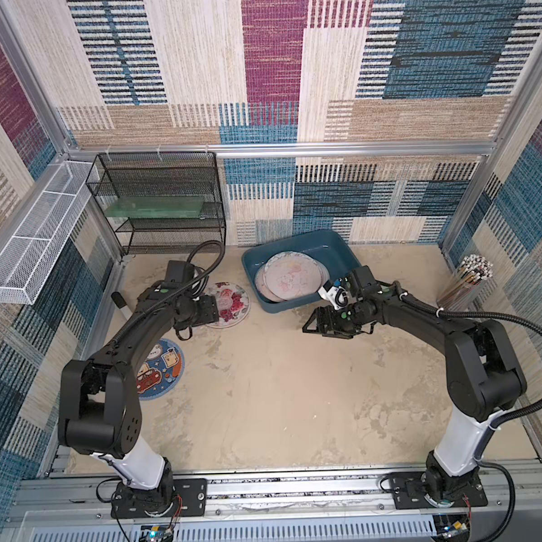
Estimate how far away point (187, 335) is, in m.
1.013
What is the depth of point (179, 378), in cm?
94.0
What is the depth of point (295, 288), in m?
1.077
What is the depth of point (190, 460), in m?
0.805
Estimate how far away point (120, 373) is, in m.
0.462
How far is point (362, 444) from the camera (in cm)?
82.4
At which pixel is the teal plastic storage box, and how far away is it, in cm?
(341, 261), 117.2 cm
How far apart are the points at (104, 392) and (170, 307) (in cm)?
18.4
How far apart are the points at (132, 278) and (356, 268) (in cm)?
78.0
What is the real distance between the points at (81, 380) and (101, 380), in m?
0.036
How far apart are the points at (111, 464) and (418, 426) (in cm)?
69.4
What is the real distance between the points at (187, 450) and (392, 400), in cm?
52.6
